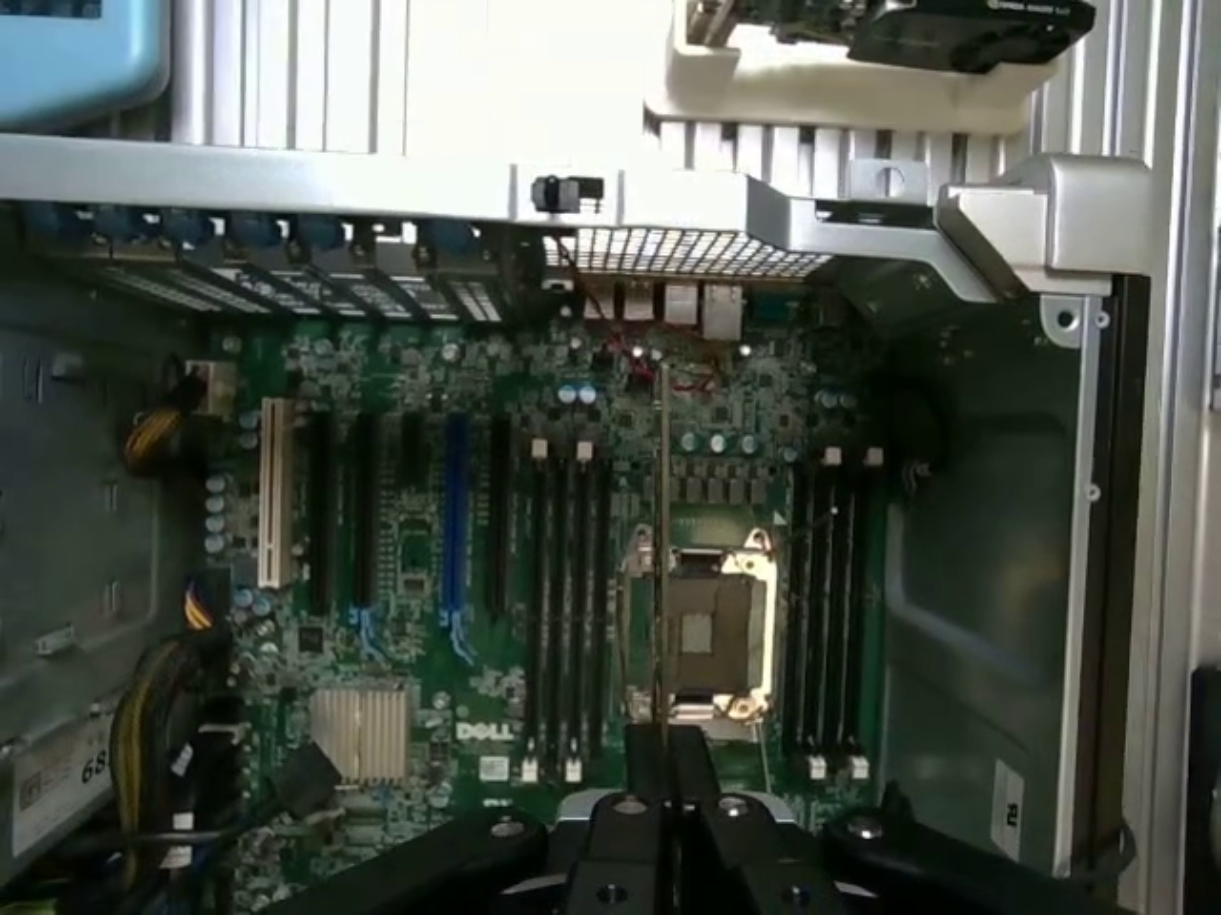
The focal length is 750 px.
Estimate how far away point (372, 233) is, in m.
0.243
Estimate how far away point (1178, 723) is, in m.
0.402
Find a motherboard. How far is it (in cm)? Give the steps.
Position in the image: (434, 534)
Edge pixels: (232, 618), (879, 579)
Size in the image = sqrt((879 - 232)**2 + (618 - 579)**2) = 648 px
True size ~ 30.8 cm
Depth = focal length * true size / size in the image = 750 * 30.8 / 648 = 35.6 cm
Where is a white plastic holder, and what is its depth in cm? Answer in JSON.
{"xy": [756, 81], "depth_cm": 37.1}
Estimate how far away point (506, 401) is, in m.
0.358
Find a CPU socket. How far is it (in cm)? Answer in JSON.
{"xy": [718, 620], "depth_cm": 36.5}
